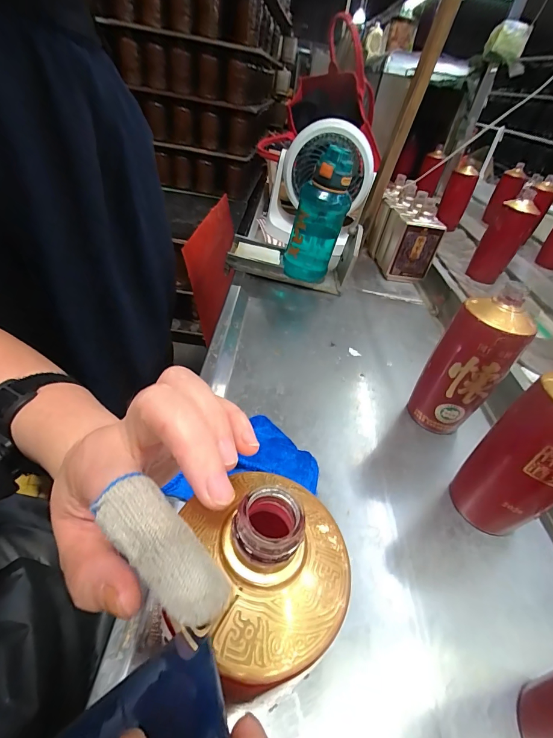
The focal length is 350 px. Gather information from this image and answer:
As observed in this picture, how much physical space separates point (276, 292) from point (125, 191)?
32.6 centimetres

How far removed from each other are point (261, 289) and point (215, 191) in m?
1.10

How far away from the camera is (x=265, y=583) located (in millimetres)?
124

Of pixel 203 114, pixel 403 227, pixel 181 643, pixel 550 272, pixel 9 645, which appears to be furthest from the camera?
pixel 203 114

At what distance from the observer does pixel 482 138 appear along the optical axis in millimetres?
1861

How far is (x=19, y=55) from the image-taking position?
310 millimetres

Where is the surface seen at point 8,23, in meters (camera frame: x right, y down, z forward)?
(-0.230, -0.295, 0.296)

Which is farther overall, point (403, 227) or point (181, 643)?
point (403, 227)

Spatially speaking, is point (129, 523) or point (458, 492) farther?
point (458, 492)

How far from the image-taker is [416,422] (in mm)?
477

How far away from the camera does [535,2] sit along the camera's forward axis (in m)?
1.19

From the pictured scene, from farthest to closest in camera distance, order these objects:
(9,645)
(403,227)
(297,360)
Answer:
1. (403,227)
2. (297,360)
3. (9,645)

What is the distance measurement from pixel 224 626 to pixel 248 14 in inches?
59.15

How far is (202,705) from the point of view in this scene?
105 millimetres

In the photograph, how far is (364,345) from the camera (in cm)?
60.8

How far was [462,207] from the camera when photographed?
47.24 inches

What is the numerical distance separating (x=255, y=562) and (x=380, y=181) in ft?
2.17

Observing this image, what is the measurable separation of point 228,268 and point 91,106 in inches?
13.95

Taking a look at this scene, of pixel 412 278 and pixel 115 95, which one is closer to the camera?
pixel 115 95

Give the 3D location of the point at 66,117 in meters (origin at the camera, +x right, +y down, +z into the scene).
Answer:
(-0.214, -0.256, 0.353)

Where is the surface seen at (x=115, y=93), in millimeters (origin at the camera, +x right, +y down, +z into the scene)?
(-189, -323, 405)

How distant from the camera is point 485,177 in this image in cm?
179.2

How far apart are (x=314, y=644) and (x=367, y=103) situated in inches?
47.26
